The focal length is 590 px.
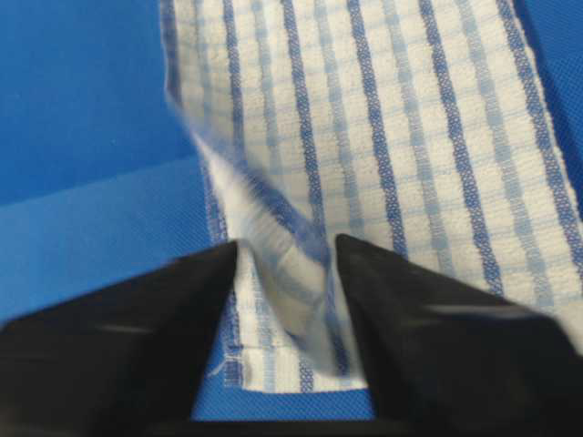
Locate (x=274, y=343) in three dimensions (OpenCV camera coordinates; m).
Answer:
(-0.004, 0.039, 0.199)

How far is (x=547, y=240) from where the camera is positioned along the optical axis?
0.593ft

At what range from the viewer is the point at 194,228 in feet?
0.713

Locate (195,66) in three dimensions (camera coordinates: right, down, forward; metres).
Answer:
(-0.037, -0.065, 0.238)

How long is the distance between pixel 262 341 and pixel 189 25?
134 millimetres

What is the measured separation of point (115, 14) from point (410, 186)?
0.153m

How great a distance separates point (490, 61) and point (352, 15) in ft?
0.178

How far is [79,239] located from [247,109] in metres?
0.084

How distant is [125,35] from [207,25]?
38 millimetres

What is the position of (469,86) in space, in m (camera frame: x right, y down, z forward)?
(0.062, -0.048, 0.201)

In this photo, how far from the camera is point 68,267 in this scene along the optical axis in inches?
9.12

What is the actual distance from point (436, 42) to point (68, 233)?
6.21 inches

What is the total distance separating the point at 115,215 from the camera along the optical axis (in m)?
0.231

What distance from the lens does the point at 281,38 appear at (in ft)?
0.754

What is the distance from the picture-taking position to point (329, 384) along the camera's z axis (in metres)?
0.194

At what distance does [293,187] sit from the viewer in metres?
0.212

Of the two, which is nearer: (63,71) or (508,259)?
(508,259)

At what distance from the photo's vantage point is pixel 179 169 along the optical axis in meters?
0.226

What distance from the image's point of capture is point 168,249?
0.718ft
